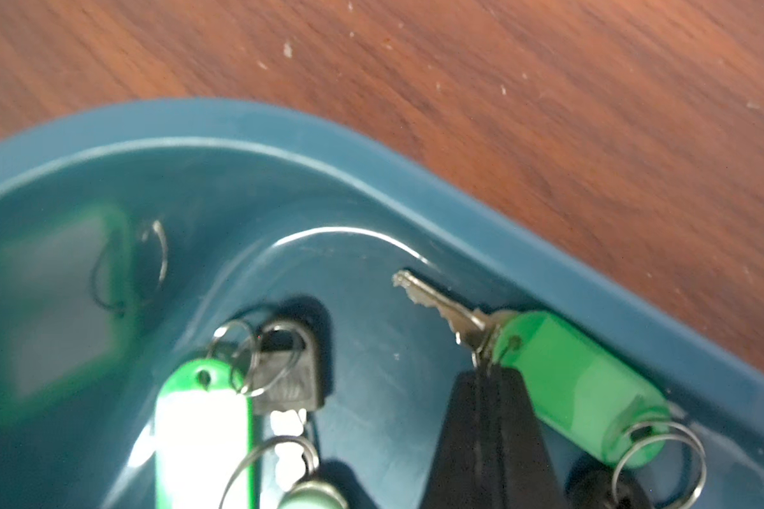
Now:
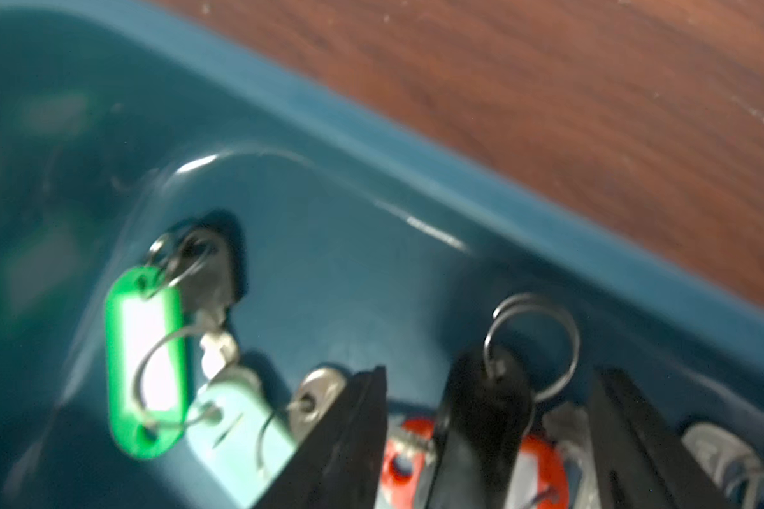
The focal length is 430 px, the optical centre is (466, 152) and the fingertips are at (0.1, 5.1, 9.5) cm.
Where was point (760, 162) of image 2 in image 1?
out of view
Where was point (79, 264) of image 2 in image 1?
[125, 350]
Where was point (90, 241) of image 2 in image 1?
[145, 326]
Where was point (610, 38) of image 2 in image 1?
[737, 143]
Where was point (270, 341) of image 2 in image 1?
[355, 449]
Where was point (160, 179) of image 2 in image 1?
[235, 258]
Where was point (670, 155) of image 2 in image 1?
out of view
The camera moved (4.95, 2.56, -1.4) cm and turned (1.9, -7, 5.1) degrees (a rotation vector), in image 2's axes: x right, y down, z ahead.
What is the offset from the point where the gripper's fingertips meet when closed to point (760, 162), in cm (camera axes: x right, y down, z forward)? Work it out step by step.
In image 1: out of view, so can't triangulate
Estimated depth ≈ 11.9 cm
Right of the camera = (x - centre x) · depth / focal length = (760 - 466) · 11.9 / 430 = 8.1 cm
Down from the camera = (y - centre y) · depth / focal length = (162 - 152) · 11.9 / 430 = 0.3 cm
From the fingertips = (right, down, depth) - fingertips = (8.1, 0.3, 11.9) - (0.1, 5.1, 9.5) = (8.0, -4.8, 2.4) cm
Between the fingers? no
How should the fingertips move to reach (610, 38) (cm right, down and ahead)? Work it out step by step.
In image 1: (737, 143)
Lens distortion: small
Without the rotation = (737, 143) rotated by (-1.9, 7, -5.1) degrees = (815, 128)
Parallax in x = 815 - 610 = 205 px
Pixels from centre = 815 - 466 = 349 px
Depth = (focal length · move right - pixels from centre · move ahead) / parallax = (430 · 4.95 - 349 · (-1.4)) / 205 = (2128.5 - (-488.6)) / 205 = 2617.1 / 205 = 12.8 cm
Right of the camera ≈ 4.3 cm
Down from the camera ≈ -3.2 cm
From the fingertips = (right, down, depth) - fingertips = (4.3, -3.2, 12.8) - (0.1, 5.1, 9.5) = (4.2, -8.3, 3.3) cm
Between the fingers? no
